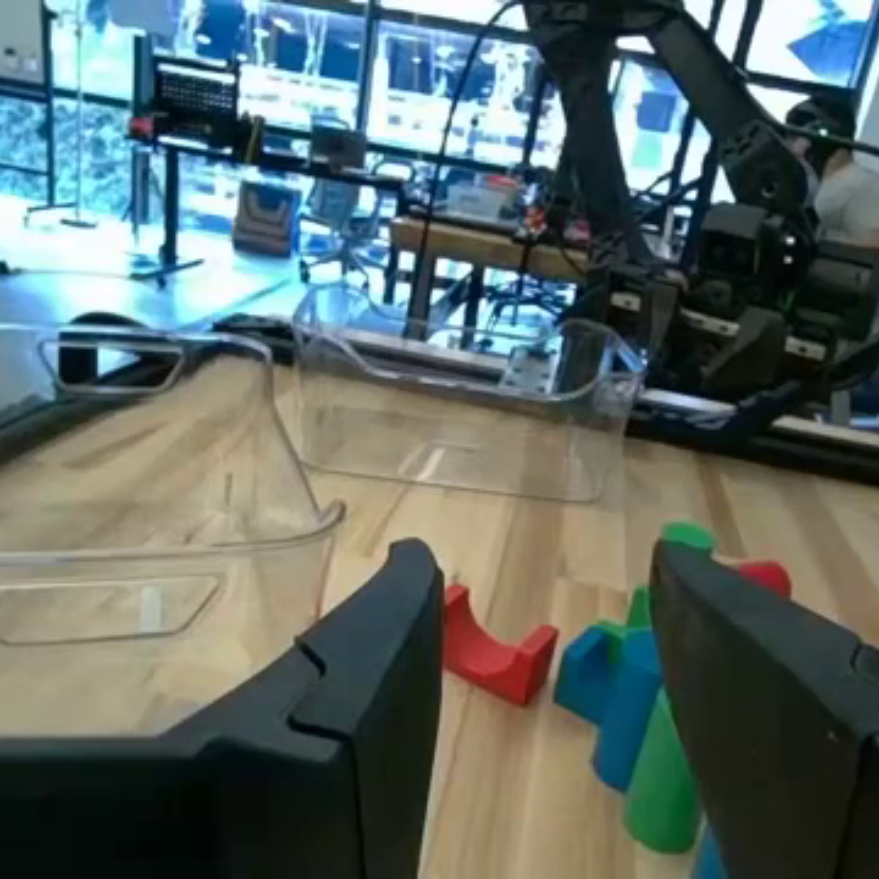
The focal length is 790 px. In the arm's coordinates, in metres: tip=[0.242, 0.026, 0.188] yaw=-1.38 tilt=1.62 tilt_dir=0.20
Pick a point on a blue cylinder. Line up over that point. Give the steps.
Blue cylinder: pixel (621, 731)
Going straight down, the gripper lands: below the picture
Offset right in the picture ≈ 0.075 m
Offset up in the picture ≈ 0.179 m
Picture right, in the arm's axes = (cos(yaw), sin(yaw)) = (cos(-1.38), sin(-1.38)) = (0.190, -0.982)
Picture up, in the arm's axes = (-sin(yaw), cos(yaw)) = (0.982, 0.190)
Move = offset right · picture right + offset up · picture up = 0.075 · (0.190, -0.982) + 0.179 · (0.982, 0.190) = (0.190, -0.040) m
Goal = tip + move = (0.242, 0.026) + (0.190, -0.040) = (0.432, -0.014) m
Distance to move = √(0.190² + (-0.040)²) = 0.194 m
Already lined up (within 0.02 m)? 0.194 ≥ 0.02, so no
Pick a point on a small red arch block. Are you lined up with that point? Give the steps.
Small red arch block: pixel (491, 662)
Going straight down, the gripper lands: below the picture
Offset right in the picture ≈ 0.023 m
Offset up in the picture ≈ 0.230 m
Picture right, in the arm's axes = (cos(yaw), sin(yaw)) = (cos(-1.38), sin(-1.38)) = (0.190, -0.982)
Picture up, in the arm's axes = (-sin(yaw), cos(yaw)) = (0.982, 0.190)
Move = offset right · picture right + offset up · picture up = 0.023 · (0.190, -0.982) + 0.230 · (0.982, 0.190) = (0.230, 0.021) m
Goal = tip + move = (0.242, 0.026) + (0.230, 0.021) = (0.472, 0.047) m
Distance to move = √(0.230² + 0.021²) = 0.231 m
Lined up (within 0.02 m)? 0.231 ≥ 0.02, so no
